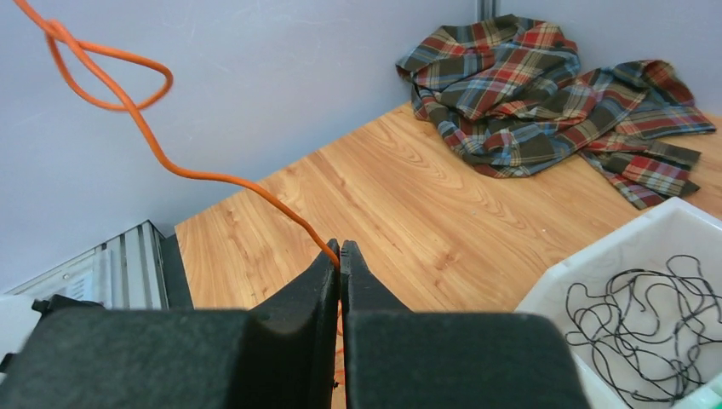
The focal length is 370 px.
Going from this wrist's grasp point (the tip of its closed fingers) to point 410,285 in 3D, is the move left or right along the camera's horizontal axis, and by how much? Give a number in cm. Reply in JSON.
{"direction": "right", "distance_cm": 6.5}

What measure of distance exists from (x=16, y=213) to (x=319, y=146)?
1.524 ft

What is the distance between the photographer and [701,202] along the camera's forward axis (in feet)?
1.305

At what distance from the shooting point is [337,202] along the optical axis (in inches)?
21.02

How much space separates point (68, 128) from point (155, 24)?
0.183 metres

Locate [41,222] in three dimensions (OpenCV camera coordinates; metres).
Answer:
(-0.466, 0.030, 0.534)

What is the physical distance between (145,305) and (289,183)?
0.866 ft

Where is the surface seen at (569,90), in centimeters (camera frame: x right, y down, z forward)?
(31.0, -16.3, 53.2)

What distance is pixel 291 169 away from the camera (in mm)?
618

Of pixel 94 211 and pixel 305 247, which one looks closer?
pixel 305 247

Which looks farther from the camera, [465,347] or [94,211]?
[94,211]

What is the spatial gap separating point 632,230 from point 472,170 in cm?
23.0

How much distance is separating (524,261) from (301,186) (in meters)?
0.339

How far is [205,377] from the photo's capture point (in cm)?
3.0

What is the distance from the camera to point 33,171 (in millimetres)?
495

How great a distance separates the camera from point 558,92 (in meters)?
0.530

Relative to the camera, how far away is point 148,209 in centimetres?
60.1

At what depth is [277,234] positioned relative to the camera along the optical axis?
0.517 meters

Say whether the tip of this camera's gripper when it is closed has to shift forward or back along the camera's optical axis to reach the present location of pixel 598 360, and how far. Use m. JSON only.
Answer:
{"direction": "forward", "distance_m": 0.160}

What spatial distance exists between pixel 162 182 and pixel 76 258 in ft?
0.594

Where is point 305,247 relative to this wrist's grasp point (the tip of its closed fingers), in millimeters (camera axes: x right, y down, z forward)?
(-64, 40, 337)

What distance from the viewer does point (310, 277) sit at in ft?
0.337

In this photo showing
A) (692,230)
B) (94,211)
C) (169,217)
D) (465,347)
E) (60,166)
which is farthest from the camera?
(169,217)

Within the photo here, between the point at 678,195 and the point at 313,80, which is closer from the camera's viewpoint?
the point at 678,195

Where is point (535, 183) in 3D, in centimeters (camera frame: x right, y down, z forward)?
(23.0, -2.4, 47.3)

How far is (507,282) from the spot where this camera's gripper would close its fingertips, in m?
0.295

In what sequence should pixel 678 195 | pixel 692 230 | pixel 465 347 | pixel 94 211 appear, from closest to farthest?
pixel 465 347 → pixel 692 230 → pixel 678 195 → pixel 94 211
